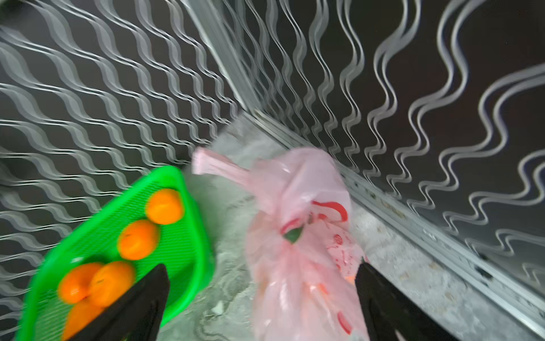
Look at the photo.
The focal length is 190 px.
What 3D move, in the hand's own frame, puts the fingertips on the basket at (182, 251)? left 0.178 m, down 0.247 m, forward 0.227 m
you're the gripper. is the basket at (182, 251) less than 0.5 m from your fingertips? yes
